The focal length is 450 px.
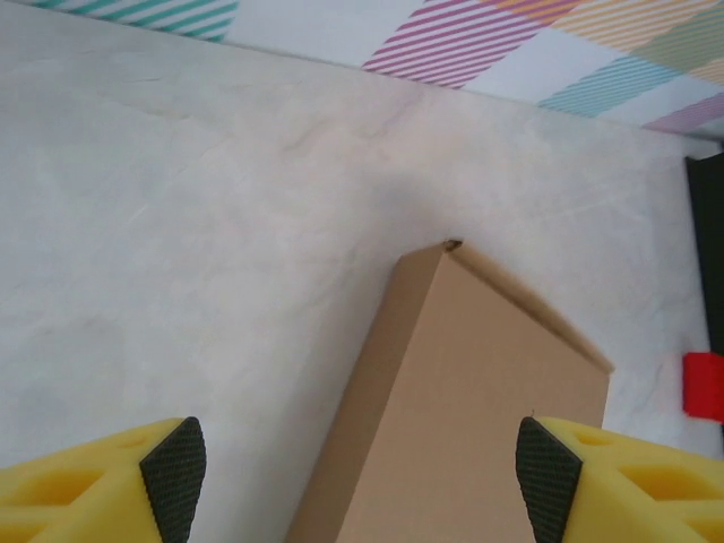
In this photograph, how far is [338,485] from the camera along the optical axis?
19.9 centimetres

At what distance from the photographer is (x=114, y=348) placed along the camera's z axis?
0.192 metres

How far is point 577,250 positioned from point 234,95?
300 millimetres

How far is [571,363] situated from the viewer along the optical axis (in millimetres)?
270

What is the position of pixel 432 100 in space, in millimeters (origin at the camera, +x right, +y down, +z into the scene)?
(54, -121, 311)

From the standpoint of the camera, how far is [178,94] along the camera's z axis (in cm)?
22.0

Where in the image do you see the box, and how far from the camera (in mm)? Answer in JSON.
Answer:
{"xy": [464, 419], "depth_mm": 220}

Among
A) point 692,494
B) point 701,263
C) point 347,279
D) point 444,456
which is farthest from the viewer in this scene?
point 701,263

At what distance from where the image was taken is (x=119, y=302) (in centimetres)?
19.5

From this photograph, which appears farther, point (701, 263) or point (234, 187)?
point (701, 263)

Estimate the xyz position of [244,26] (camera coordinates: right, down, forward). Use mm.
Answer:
(-57, -126, 226)

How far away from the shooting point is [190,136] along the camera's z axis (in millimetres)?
221

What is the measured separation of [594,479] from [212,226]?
196 millimetres

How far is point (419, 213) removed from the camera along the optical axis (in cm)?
29.1

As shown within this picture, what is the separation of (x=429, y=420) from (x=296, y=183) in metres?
0.142

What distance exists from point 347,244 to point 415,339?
0.076m

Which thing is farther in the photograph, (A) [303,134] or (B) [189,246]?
(A) [303,134]

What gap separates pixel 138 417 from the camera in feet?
0.634
